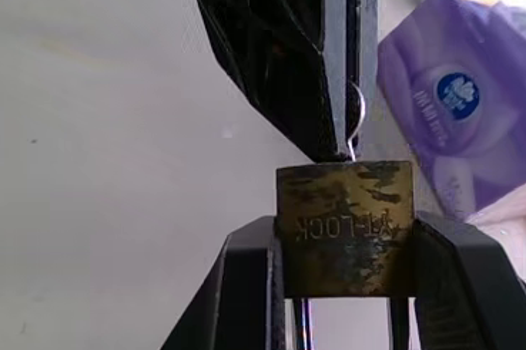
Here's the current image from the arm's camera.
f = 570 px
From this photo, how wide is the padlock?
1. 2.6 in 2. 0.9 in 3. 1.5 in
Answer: 2. 0.9 in
